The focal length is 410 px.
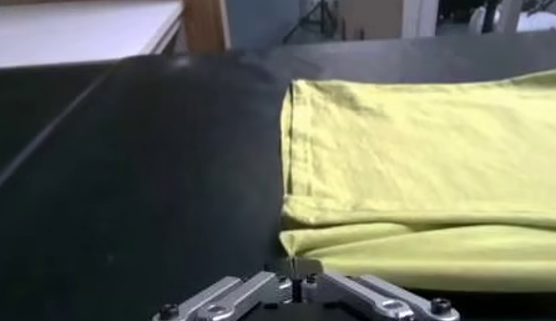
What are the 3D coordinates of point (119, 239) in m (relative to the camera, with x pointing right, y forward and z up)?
(-0.118, 0.301, -0.058)

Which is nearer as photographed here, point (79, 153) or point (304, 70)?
point (79, 153)

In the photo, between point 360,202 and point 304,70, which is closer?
point 360,202

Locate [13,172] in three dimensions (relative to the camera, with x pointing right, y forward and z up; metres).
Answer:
(-0.254, 0.390, -0.012)

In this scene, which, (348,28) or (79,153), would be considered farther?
(348,28)

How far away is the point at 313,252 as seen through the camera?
259 mm

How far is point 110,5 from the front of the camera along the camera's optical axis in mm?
1091

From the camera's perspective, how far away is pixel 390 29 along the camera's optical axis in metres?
1.342

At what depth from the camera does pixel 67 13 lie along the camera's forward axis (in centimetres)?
103.3

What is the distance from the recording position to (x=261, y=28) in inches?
148.32

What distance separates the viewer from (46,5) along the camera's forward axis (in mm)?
1135

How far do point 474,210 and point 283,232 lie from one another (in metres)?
0.139

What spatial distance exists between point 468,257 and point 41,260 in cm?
28.6

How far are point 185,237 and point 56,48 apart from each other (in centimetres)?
63.7

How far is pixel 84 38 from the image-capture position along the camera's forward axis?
2.677ft

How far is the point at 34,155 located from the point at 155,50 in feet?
1.515

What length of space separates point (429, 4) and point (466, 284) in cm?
119.8

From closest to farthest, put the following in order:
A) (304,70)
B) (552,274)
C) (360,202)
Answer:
(552,274)
(360,202)
(304,70)

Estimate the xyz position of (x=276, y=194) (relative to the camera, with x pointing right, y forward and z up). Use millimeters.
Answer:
(-2, 336, -28)

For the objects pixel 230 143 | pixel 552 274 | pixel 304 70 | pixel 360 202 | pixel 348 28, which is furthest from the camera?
pixel 348 28

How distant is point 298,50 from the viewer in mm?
633

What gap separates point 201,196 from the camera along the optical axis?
1.111 ft

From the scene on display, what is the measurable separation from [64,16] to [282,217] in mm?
948
